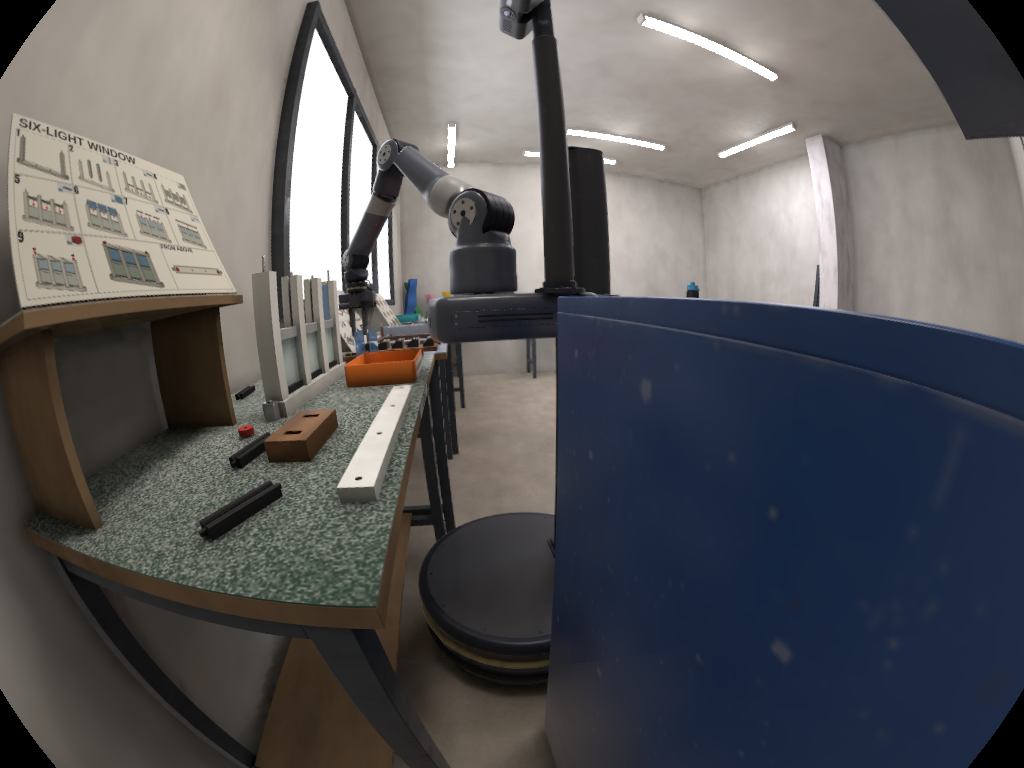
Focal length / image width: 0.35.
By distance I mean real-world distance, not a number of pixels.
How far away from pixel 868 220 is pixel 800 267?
3.648ft

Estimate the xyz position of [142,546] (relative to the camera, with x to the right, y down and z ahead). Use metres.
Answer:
(-0.327, 0.144, 0.171)

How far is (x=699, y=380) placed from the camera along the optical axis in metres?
0.155

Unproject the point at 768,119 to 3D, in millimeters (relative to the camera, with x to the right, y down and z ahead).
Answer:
(2398, -2473, 2088)

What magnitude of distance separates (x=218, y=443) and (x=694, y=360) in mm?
596

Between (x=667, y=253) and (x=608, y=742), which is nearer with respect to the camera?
(x=608, y=742)

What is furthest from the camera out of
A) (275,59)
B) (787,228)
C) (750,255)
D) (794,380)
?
(750,255)

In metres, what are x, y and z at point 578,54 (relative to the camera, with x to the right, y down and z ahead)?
(0.469, -2.324, 1.747)

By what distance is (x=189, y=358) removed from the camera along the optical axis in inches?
17.50

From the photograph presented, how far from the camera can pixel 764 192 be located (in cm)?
333.7

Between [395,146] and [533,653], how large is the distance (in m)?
1.262

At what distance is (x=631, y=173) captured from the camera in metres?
4.296

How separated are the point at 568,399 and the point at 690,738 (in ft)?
1.045

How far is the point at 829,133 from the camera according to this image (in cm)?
188.3

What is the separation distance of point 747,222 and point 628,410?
520.0 centimetres

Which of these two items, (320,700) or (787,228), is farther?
(787,228)

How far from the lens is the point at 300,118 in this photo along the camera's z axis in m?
0.953

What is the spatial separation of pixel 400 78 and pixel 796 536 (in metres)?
3.164

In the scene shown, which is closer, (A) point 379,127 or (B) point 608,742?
(B) point 608,742

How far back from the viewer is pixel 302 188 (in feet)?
3.619

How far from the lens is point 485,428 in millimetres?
2736

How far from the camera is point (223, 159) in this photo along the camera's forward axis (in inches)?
22.82

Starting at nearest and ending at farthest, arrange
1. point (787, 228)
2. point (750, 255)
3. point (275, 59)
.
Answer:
point (275, 59) → point (787, 228) → point (750, 255)
